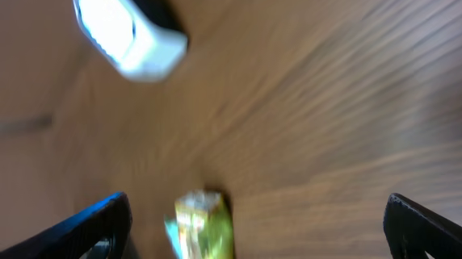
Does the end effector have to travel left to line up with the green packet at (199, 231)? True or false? True
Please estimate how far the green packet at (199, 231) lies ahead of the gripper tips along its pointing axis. 163 millimetres
